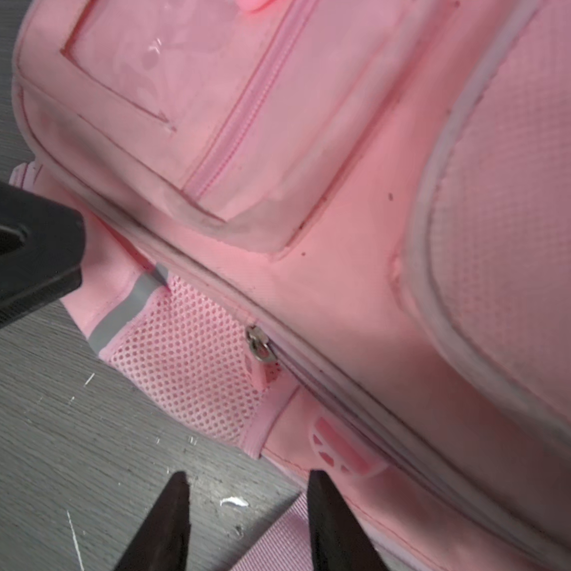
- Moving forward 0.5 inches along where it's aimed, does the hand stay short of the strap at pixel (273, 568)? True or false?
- True
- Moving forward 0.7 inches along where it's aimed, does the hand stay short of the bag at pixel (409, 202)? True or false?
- True
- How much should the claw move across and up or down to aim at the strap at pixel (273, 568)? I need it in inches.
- Right by 0.5 inches; down by 4.0 inches
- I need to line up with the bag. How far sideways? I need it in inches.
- Right by 1.9 inches
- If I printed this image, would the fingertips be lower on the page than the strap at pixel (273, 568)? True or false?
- False
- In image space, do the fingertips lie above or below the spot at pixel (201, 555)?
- Above
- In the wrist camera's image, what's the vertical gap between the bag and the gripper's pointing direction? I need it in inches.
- Up by 2.6 inches
